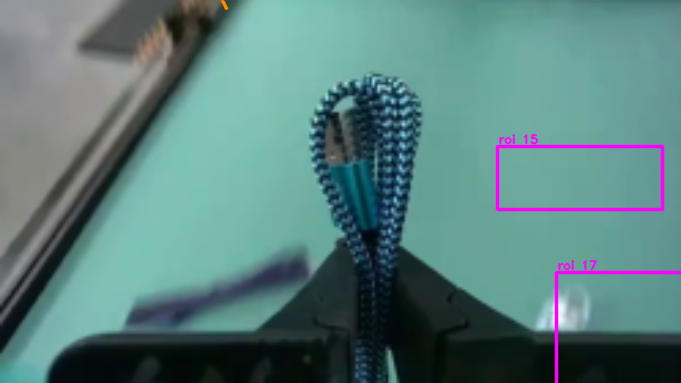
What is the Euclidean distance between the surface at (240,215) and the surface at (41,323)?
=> About 195 mm.
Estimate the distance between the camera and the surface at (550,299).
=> About 275 mm.
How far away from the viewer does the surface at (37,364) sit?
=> About 297 mm.
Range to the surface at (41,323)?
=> About 317 mm.
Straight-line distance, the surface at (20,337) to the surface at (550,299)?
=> About 443 mm.
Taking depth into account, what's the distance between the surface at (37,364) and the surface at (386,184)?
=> About 368 mm.
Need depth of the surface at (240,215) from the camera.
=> About 365 mm.
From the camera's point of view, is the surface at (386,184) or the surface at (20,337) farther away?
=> The surface at (20,337).
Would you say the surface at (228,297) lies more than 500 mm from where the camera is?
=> No.
